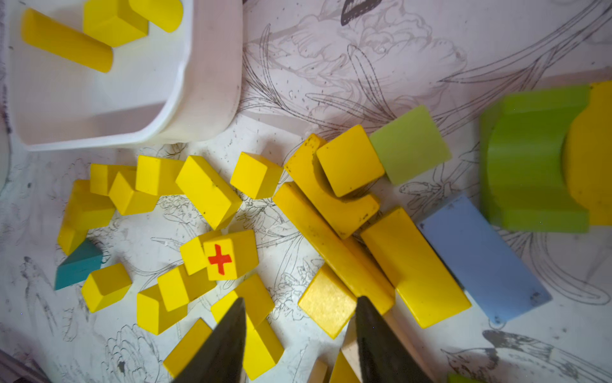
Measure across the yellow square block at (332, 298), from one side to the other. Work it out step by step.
Physical size ~ 3.0 cm
Edges: (312, 319), (345, 285)
Apparent size = sqrt((345 - 312)**2 + (319 - 285)**2) = 47 px
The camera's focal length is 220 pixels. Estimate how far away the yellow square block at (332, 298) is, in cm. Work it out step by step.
Distance = focal length * physical size / apparent size = 220 * 3.0 / 47 = 14.0 cm
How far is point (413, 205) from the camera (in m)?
0.14
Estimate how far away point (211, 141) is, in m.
0.20
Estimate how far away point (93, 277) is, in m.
0.23
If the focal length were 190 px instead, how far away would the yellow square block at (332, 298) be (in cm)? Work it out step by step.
Distance = focal length * physical size / apparent size = 190 * 3.0 / 47 = 12.1 cm
